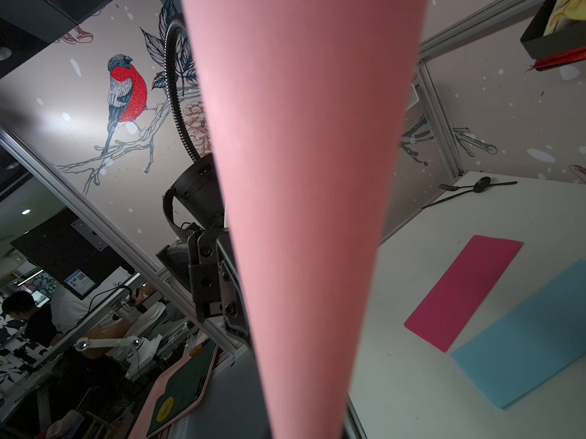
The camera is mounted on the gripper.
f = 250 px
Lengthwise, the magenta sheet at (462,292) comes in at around 30 cm.
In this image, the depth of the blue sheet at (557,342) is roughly 40 cm.
